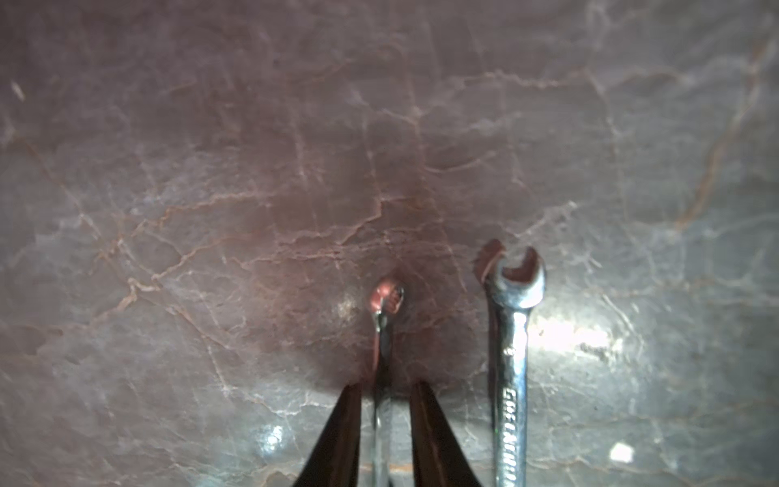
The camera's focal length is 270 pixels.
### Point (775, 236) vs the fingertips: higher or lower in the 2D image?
Higher

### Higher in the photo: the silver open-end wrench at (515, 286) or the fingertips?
The silver open-end wrench at (515, 286)

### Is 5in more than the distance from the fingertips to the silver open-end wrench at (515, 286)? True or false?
True

